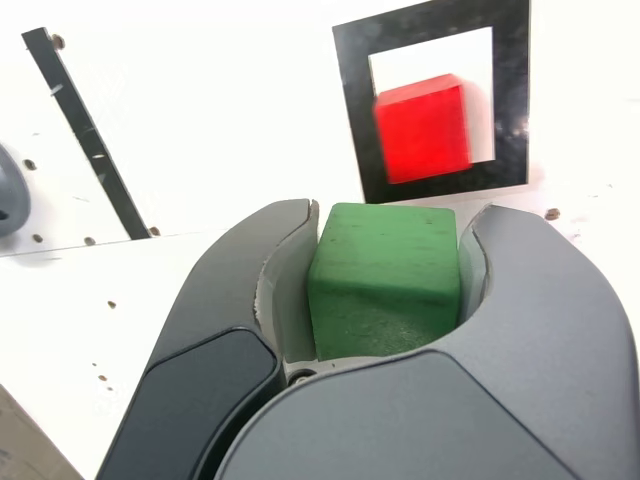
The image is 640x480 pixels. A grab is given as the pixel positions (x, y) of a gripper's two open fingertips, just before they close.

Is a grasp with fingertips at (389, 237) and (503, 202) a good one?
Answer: No

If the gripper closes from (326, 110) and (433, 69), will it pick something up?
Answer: No

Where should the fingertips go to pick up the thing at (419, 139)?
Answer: [[364, 136], [481, 107]]

